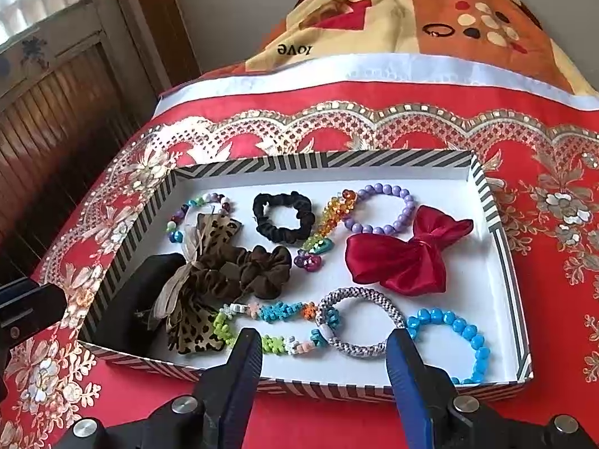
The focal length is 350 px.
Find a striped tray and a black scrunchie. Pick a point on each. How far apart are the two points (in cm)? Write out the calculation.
Striped tray: at (447, 181), depth ≈ 32.5 cm
Black scrunchie: at (301, 204), depth ≈ 31.6 cm
Offset across the image ≈ 14.8 cm
Depth offset = 32.5 − 31.6 = 0.9 cm
Total distance = √(offset across the image² + depth offset²) = √(14.8² + 0.9²) = 14.8 cm
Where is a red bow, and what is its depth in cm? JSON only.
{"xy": [410, 269], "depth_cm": 24.2}
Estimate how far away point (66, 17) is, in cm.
41.2
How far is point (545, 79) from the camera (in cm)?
35.9
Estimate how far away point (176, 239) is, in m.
0.330
